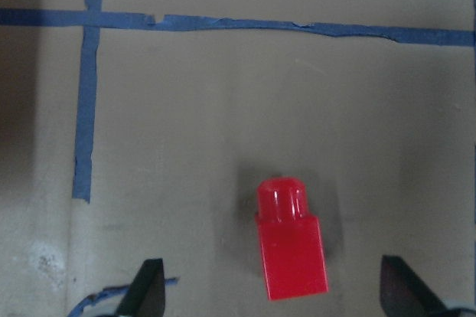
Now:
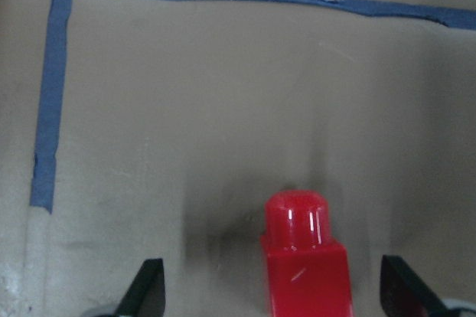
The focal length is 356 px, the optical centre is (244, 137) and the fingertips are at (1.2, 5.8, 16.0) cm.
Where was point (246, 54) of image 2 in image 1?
[237, 72]
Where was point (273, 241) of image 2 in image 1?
[263, 216]
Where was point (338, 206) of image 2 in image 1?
[315, 188]
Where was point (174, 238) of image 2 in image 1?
[187, 219]
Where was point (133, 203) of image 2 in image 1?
[153, 193]
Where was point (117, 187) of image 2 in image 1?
[140, 181]
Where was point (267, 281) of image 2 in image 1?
[260, 248]
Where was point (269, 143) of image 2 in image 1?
[259, 141]
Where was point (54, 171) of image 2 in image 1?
[90, 169]
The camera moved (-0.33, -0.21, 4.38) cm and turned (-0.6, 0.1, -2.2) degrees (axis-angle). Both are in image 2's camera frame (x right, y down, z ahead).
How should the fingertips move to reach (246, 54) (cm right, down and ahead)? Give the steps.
Match in image 1: (237, 72)
Lens distortion: small
With the camera's turn undone = (237, 72) rotated by (0.6, -0.1, 2.2) degrees = (239, 68)
Parallax in y = 68 - 54 = 14 px
Pixels from centre = 68 - 137 = -69 px
Depth = (focal length · move down - pixels from centre · move ahead) / parallax = (356 · (-0.21) - (-69) · 4.38) / 14 = (-74.76 - (-302.22)) / 14 = 227.46 / 14 = 16.2 cm
Right of the camera = (x - centre x) · depth / focal length = (246 - 244) · 16.2 / 356 = 0.1 cm
Down from the camera = (y - centre y) · depth / focal length = (54 - 137) · 16.2 / 356 = -3.8 cm
Offset = (right, down, depth) - fingertips = (0.1, -3.8, 16.2) - (1.2, 5.8, 16.0) = (-1.1, -9.6, 0.2) cm
Is that point where the fingertips would close? no
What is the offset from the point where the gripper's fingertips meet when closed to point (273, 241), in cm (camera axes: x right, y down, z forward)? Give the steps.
Match in image 1: (263, 216)
Lens distortion: small
With the camera's turn undone = (263, 216) rotated by (0.6, -0.1, 2.2) degrees = (259, 213)
Parallax in y = 213 - 241 = -28 px
Pixels from centre = 213 - 137 = 76 px
Depth = (focal length · move down - pixels from centre · move ahead) / parallax = (356 · (-0.21) - 76 · 4.38) / (-28) = (-74.76 - 332.88) / (-28) = -407.64 / (-28) = 14.6 cm
Right of the camera = (x - centre x) · depth / focal length = (273 - 244) · 14.6 / 356 = 1.2 cm
Down from the camera = (y - centre y) · depth / focal length = (241 - 137) · 14.6 / 356 = 4.3 cm
Offset = (right, down, depth) - fingertips = (1.2, 4.3, 14.6) - (1.2, 5.8, 16.0) = (0.0, -1.5, -1.4) cm
Is that point where the fingertips would close? maybe
